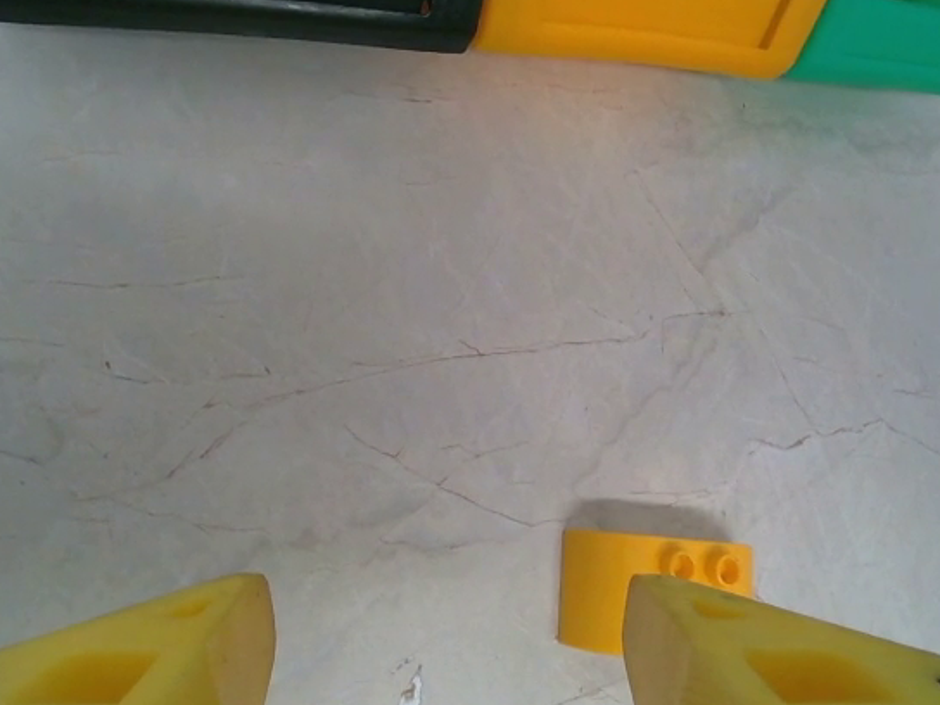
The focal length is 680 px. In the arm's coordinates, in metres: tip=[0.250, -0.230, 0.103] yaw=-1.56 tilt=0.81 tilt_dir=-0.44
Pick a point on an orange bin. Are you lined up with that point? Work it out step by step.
Orange bin: pixel (733, 7)
Going straight down, the gripper lands at: (305, 579)
Error right in the picture ≈ 0.111 m
Error up in the picture ≈ 0.166 m
Picture right, in the arm's axes = (cos(yaw), sin(yaw)) = (cos(-1.56), sin(-1.56)) = (0.011, -1.000)
Picture up, in the arm's axes = (-sin(yaw), cos(yaw)) = (1.000, 0.011)
Move = error right × picture right + error up × picture up = 0.111 × (0.011, -1.000) + 0.166 × (1.000, 0.011) = (0.167, -0.109) m
Goal = tip + move = (0.250, -0.230) + (0.167, -0.109) = (0.417, -0.339) m
Distance to move = √(0.167² + (-0.109)²) = 0.199 m
Lined up (within 0.02 m)? 0.199 ≥ 0.02, so no
